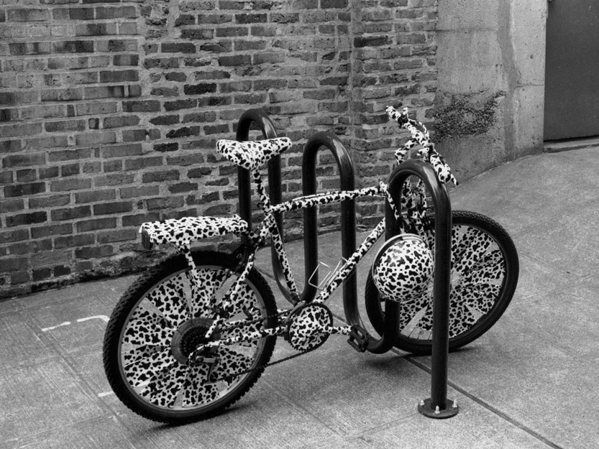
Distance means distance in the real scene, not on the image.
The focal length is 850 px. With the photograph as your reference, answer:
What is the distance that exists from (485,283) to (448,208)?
86cm

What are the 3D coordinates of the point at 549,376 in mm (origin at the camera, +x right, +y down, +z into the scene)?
(1124, 683, 3795)

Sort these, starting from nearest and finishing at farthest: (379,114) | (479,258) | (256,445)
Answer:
(256,445) → (479,258) → (379,114)

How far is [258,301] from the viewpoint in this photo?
3.55 meters

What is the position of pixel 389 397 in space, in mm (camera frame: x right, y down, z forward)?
(388, 749, 3650)

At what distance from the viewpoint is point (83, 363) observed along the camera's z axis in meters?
4.07

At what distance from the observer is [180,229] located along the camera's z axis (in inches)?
128

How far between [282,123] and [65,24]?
5.08ft

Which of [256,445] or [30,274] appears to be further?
[30,274]

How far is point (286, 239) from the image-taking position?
19.0ft

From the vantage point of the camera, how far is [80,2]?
16.0ft

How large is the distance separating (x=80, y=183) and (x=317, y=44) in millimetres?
1836

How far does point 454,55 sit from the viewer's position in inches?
252

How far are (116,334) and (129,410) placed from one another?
0.52 metres

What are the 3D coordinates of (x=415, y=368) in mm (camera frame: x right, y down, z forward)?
(541, 672, 3923)

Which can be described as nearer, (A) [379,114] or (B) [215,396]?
(B) [215,396]

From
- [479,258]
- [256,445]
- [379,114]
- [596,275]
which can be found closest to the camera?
[256,445]

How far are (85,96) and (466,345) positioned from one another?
8.60ft

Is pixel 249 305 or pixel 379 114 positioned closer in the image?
pixel 249 305

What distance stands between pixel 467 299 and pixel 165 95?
7.69 feet

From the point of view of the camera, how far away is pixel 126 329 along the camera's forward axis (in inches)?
129

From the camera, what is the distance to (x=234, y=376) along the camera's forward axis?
11.6ft

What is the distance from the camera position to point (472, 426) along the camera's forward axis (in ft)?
11.1
